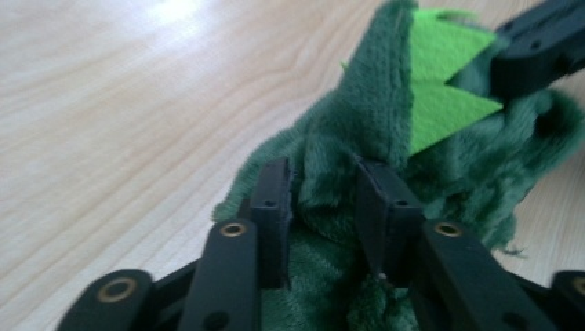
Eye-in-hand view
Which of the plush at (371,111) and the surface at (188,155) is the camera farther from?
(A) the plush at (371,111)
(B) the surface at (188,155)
B
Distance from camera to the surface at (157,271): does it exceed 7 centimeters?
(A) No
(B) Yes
B
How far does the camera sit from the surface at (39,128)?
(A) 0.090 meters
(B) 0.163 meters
B
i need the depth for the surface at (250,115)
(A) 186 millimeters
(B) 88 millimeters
A
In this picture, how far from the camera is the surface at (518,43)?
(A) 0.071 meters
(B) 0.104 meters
B
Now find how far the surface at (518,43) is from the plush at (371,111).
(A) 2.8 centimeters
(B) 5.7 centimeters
B
